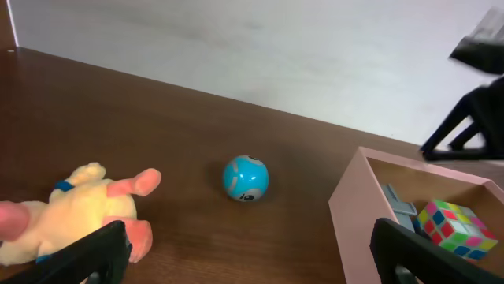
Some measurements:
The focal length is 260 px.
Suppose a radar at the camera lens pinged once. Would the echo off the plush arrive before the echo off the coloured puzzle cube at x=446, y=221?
yes
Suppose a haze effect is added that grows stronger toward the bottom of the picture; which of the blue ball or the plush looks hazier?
the plush
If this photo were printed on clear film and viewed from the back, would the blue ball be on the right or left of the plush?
left
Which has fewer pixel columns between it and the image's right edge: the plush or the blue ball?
the blue ball
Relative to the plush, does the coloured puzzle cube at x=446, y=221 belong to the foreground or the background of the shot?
the background
